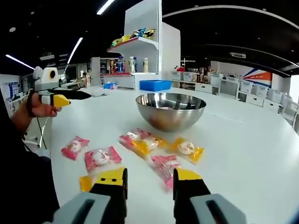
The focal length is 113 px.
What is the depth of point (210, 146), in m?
0.247
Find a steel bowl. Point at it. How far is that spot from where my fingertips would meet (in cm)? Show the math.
Where the fingertips would meet: pixel (159, 161), depth: about 12.8 cm
Steel bowl: pixel (170, 110), depth: about 22.8 cm
Ahead = object depth - fingertip depth = 22.8 - 12.8 = 10.0 cm
Right of the fingertips: about 3.2 cm
Down from the fingertips: about -6.5 cm
Distance = sqrt(ahead^2 + right^2 + down^2) = sqrt(10.0^2 + 3.2^2 + (-6.5)^2) = 12.3 cm
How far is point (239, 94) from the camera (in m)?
1.694
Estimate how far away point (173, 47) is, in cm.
294.3
